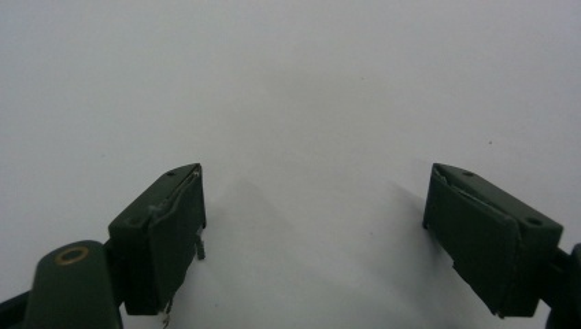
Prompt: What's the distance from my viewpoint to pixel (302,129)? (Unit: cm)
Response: 12.6 centimeters

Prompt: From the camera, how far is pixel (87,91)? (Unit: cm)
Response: 13.6 centimeters

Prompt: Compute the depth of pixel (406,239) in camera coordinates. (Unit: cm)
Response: 10.4 centimeters

